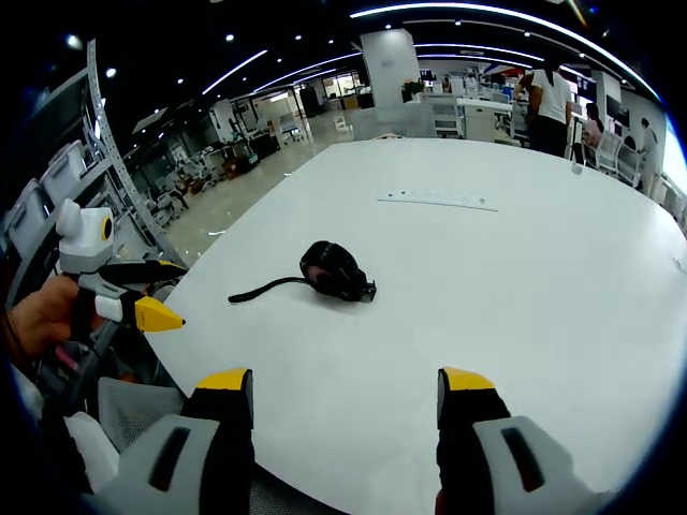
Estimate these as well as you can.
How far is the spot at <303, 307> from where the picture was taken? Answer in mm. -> The camera is separated from the spot at <303, 307> by 358 millimetres.
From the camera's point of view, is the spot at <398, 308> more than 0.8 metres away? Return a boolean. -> false
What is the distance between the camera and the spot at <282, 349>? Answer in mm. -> The camera sees the spot at <282, 349> at a depth of 310 millimetres.
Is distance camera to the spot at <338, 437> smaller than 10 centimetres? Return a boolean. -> false
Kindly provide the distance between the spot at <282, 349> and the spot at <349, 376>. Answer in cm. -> Between the spot at <282, 349> and the spot at <349, 376>, the distance is 11.0 centimetres.
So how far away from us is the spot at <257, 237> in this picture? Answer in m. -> In this image, the depth of the spot at <257, 237> is roughly 0.557 metres.
